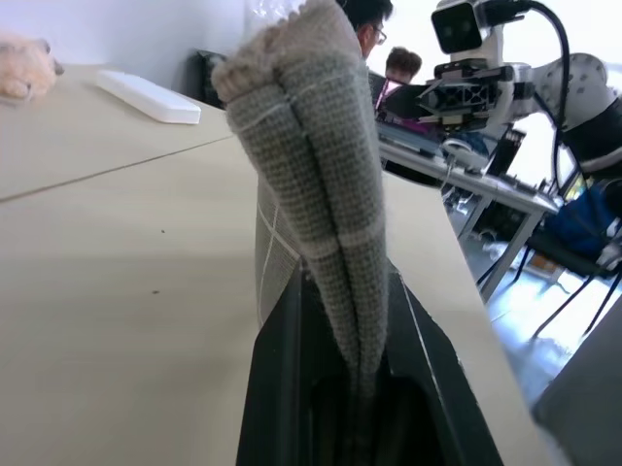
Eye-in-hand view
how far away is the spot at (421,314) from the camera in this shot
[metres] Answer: 0.068
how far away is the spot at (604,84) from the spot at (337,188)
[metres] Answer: 0.388
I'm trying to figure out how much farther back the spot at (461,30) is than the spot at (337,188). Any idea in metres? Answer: 0.269
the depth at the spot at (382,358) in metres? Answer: 0.061
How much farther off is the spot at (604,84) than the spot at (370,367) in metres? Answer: 0.267
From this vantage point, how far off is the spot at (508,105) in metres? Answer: 0.332
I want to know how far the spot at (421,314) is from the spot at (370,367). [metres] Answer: 0.015
